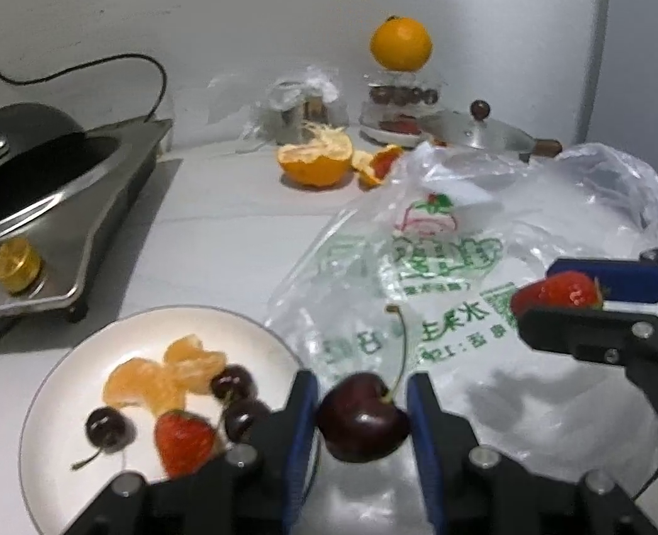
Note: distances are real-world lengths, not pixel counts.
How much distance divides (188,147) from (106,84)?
20.1 cm

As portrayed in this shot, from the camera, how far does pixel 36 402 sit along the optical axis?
0.588 feet

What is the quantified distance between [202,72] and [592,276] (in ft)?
2.138

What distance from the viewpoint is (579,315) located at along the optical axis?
0.361ft

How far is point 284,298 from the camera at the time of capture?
0.261 m

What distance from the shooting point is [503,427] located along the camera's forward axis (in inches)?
8.03

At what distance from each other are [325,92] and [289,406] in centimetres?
53.0

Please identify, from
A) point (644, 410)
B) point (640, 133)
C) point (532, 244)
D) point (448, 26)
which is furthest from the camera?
point (448, 26)

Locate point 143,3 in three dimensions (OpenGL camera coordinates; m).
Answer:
(-0.317, 0.442, -0.477)

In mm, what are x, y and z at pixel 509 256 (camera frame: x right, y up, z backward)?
(172, 12, -340)

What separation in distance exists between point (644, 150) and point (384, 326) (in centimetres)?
56.8

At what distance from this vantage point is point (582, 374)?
0.753 feet

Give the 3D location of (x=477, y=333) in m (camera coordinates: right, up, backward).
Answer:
(0.111, -0.049, -0.271)

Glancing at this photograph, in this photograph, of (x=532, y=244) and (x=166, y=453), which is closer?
(x=166, y=453)

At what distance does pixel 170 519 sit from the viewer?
2.43 inches

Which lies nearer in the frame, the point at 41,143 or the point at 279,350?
the point at 279,350

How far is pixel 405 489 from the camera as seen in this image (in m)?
0.176

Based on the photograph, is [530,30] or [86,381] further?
[530,30]

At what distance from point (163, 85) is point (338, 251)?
481 mm

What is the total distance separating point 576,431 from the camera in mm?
192

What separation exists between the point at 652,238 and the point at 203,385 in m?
0.356

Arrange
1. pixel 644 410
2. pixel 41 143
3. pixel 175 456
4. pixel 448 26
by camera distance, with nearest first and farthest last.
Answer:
pixel 175 456, pixel 644 410, pixel 41 143, pixel 448 26

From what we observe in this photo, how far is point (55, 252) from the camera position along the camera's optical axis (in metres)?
0.239
